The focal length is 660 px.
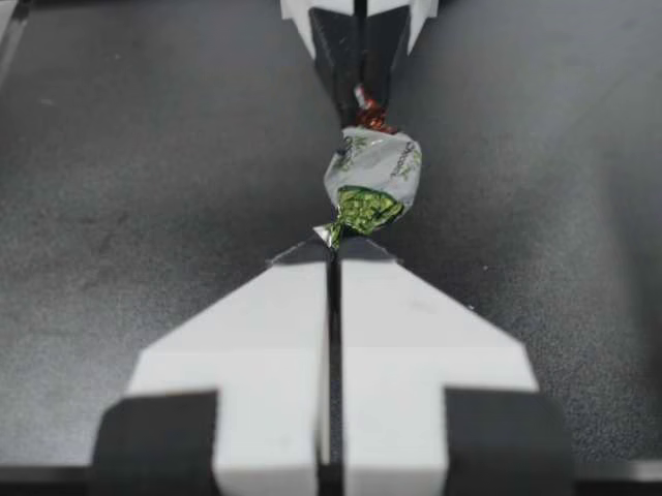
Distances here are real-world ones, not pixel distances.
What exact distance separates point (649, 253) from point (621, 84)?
0.141 m

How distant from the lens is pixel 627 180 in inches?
16.20

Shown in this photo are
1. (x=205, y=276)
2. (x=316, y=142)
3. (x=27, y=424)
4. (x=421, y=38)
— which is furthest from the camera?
(x=421, y=38)

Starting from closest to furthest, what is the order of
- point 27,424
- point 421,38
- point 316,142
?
point 27,424
point 316,142
point 421,38

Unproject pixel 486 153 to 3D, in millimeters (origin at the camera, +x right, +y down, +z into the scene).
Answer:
(105, -69, 434)

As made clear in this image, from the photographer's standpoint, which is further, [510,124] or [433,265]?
[510,124]

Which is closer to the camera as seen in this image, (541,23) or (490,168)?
(490,168)

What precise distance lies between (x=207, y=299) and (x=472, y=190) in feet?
0.587

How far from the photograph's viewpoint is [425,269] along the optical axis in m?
0.391

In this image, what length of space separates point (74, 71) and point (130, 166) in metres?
0.122

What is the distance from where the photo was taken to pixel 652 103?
0.444 meters

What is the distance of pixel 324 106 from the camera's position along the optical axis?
47.3cm

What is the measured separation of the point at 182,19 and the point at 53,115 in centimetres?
13.4

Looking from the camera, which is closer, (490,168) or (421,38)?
(490,168)

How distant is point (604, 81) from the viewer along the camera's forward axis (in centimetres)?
45.9

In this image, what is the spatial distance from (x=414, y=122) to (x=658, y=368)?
0.721 feet

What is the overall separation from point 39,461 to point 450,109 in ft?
1.109

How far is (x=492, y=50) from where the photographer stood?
1.600 ft

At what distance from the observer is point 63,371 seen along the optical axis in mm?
380

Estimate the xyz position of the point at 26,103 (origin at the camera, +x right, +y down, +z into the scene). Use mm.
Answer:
(-233, -119, 509)

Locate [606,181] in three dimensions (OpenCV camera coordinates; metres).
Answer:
(0.175, -0.048, 0.413)

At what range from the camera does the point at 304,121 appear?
1.532 feet

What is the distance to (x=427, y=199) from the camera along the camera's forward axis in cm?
41.9
